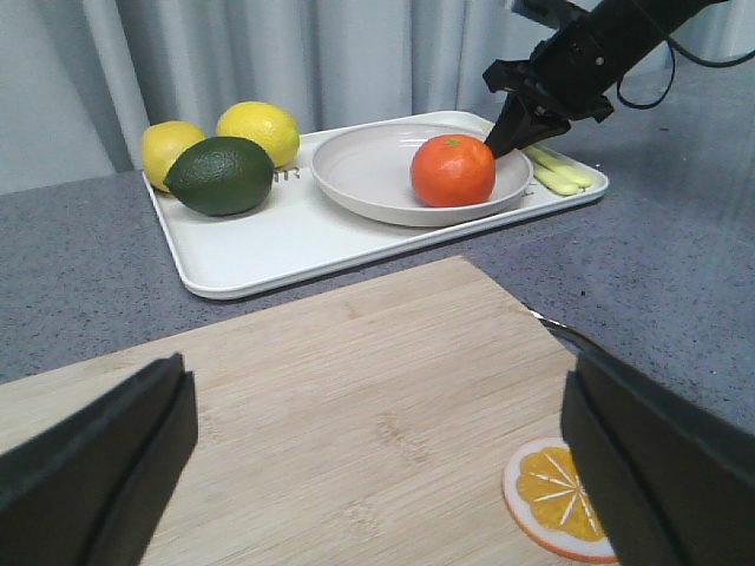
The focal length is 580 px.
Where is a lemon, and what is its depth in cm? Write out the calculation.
Location: (266, 131)
Endpoints: (228, 108), (298, 149)
Size in pixels = √((298 − 228)² + (149 − 108)²) = 81 px
Real size ≈ 7.7 cm
Distance from the camera = focal length × real size ÷ size in pixels = 580 × 7.7 ÷ 81 = 55.1 cm
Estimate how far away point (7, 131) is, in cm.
53.1
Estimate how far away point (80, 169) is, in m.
0.577
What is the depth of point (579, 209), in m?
0.502
